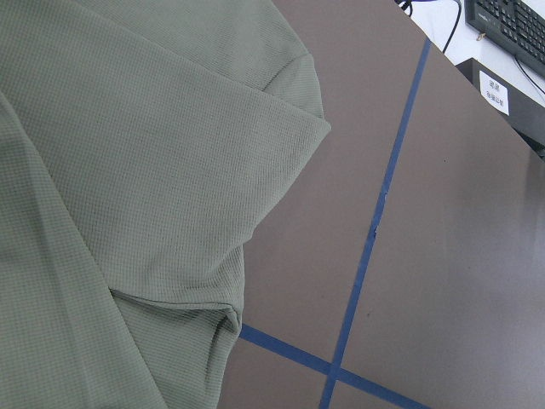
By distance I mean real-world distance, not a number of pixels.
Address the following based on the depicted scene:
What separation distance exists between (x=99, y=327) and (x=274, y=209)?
15.3 cm

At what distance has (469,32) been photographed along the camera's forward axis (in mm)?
729

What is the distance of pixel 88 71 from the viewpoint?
10.18 inches

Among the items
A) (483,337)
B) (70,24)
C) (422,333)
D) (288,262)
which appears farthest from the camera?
(483,337)

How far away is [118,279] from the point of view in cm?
24.5

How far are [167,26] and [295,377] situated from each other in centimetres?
28.4

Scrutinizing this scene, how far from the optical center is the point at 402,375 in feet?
1.215

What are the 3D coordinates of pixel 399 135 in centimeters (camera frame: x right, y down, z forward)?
(13.6, -7.6, 42.3)

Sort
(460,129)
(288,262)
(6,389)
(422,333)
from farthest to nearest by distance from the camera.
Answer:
(460,129)
(422,333)
(288,262)
(6,389)

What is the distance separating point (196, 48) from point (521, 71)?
78.6cm

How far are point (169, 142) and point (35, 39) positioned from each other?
10.1 cm

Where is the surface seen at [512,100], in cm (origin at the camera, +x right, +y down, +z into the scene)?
(37.2, -16.6, 61.4)

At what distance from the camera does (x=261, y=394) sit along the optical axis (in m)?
0.290

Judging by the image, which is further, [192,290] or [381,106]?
[381,106]

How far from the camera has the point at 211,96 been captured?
305 mm

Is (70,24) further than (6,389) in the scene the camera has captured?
Yes

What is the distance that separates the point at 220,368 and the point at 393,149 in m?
0.277

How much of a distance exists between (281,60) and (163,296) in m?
0.224

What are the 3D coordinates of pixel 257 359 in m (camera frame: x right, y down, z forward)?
(-0.011, 0.113, 0.293)

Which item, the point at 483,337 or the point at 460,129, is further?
the point at 460,129

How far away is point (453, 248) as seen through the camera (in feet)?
1.456

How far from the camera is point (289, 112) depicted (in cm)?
34.2

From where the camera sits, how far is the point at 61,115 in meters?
0.245
